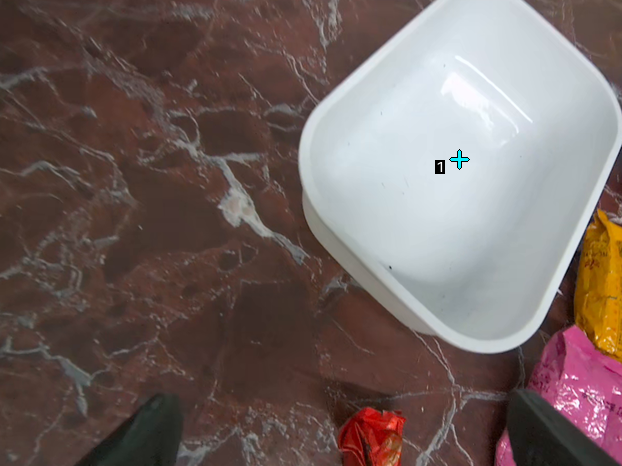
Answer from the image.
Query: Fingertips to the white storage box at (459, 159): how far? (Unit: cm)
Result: ~23.1 cm.
